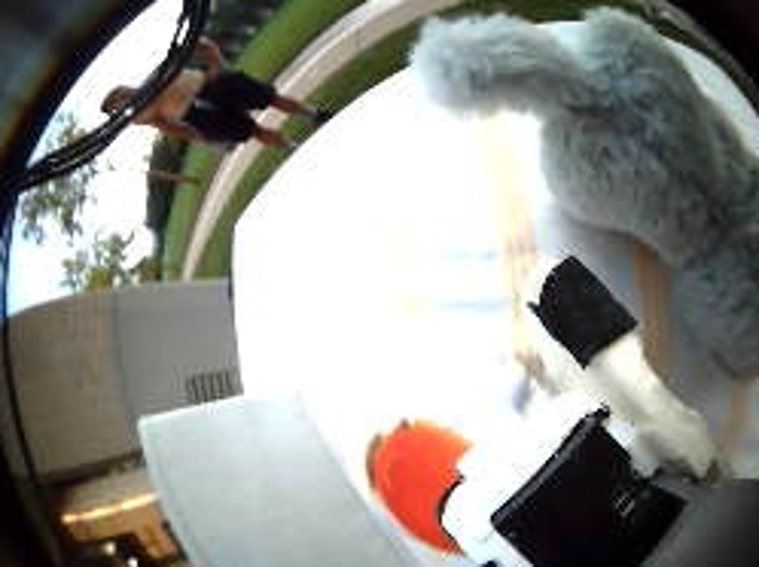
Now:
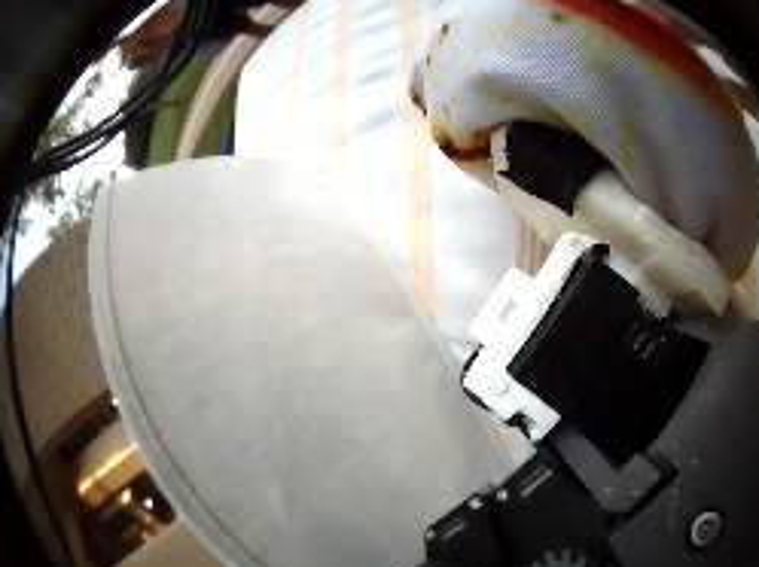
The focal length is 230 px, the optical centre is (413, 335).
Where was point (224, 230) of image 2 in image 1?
[239, 482]
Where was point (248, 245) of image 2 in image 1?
[255, 491]
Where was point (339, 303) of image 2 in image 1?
[314, 518]
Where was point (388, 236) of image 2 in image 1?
[348, 457]
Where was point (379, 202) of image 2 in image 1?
[340, 433]
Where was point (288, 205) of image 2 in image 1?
[275, 449]
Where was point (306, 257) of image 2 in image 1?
[291, 491]
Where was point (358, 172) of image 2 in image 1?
[324, 405]
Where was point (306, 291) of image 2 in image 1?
[293, 515]
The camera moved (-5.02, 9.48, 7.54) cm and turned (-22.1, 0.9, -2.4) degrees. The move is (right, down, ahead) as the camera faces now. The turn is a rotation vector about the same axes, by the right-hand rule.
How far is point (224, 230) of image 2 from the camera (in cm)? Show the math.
Same point in image 1: (239, 482)
Lens distortion: too large to triangulate
Depth: about 7.7 cm
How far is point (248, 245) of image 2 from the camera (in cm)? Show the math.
Same point in image 1: (255, 491)
Lens distortion: too large to triangulate
Depth: about 8.4 cm
